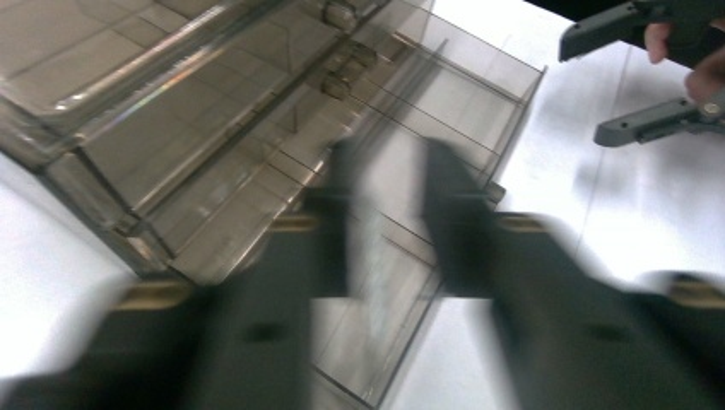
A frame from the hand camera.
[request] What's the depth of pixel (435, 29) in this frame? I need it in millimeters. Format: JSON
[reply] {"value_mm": 250}
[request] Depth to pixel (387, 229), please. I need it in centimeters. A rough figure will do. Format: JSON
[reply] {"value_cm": 19}
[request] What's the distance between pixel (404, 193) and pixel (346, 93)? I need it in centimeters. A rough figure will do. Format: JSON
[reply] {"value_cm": 6}
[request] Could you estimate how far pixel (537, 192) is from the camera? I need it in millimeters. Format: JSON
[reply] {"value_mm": 219}
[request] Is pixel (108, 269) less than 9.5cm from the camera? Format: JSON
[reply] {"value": false}
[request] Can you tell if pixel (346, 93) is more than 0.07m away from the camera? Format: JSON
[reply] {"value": true}
